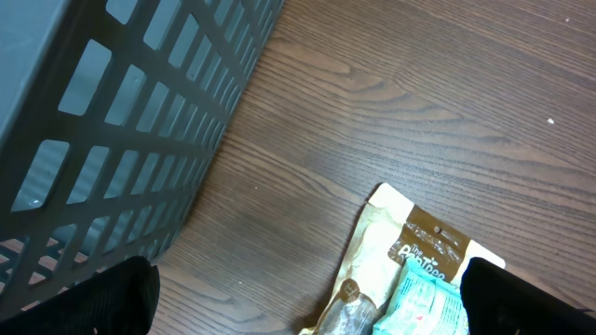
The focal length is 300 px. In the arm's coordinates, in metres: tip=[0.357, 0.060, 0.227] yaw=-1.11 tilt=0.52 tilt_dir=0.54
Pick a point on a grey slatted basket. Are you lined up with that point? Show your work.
Grey slatted basket: at (116, 89)
Spot straight below the gripper: (307, 212)
Error right in the picture: about -0.076 m
Error up in the picture: about 0.068 m
Picture right, in the arm's axes = (cos(yaw), sin(yaw)) = (cos(-1.11), sin(-1.11)) = (0.445, -0.896)
Picture up, in the arm's axes = (-sin(yaw), cos(yaw)) = (0.896, 0.445)
Move = error right * picture right + error up * picture up = -0.076 * (0.445, -0.896) + 0.068 * (0.896, 0.445) = (0.027, 0.098) m
New position = tip + move = (0.357, 0.060) + (0.027, 0.098) = (0.384, 0.158) m
Length of the move = sqrt(0.027^2 + 0.098^2) = 0.102 m
Lined up (within 0.02 m)? 0.102 >= 0.02, so no
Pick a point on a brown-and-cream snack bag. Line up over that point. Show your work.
Brown-and-cream snack bag: at (400, 233)
Spot straight below the gripper: (307, 212)
Error right in the picture: about 0.096 m
Error up in the picture: about -0.019 m
Picture right, in the arm's axes = (cos(yaw), sin(yaw)) = (cos(-1.11), sin(-1.11)) = (0.445, -0.896)
Picture up, in the arm's axes = (-sin(yaw), cos(yaw)) = (0.896, 0.445)
Move = error right * picture right + error up * picture up = 0.096 * (0.445, -0.896) + (-0.019) * (0.896, 0.445) = (0.026, -0.094) m
New position = tip + move = (0.357, 0.060) + (0.026, -0.094) = (0.383, -0.034) m
Length of the move = sqrt(0.026^2 + (-0.094)^2) = 0.098 m
Lined up to begin with (within 0.02 m)? 0.098 >= 0.02, so no
